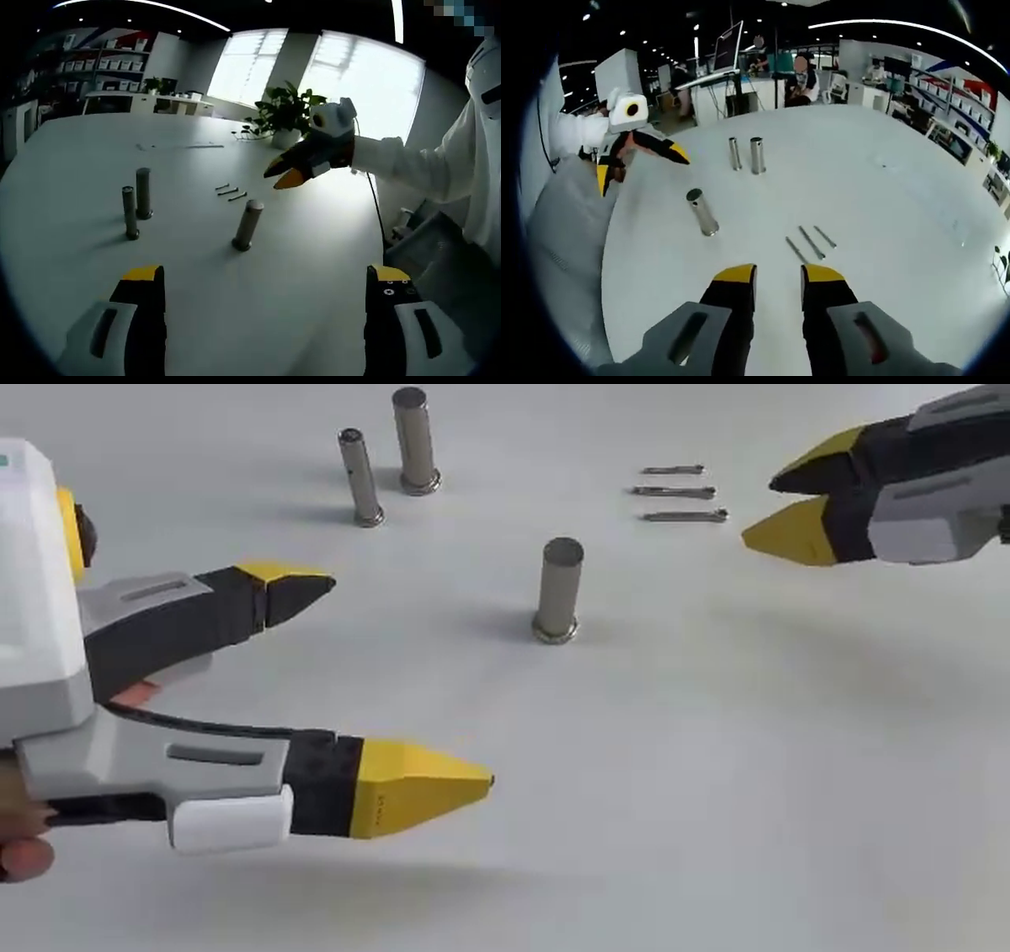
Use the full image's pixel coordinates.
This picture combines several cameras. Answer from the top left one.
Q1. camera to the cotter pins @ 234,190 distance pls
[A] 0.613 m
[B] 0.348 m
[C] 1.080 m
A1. B

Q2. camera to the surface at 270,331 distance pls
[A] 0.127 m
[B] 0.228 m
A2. A

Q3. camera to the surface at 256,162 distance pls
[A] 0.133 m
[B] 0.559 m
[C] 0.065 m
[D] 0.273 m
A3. B

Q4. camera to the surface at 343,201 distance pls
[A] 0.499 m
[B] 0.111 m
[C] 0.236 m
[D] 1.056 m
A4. A

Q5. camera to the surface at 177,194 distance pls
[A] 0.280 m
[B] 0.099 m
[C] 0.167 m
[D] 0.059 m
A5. A

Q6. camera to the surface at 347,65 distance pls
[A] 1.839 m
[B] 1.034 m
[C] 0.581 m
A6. A

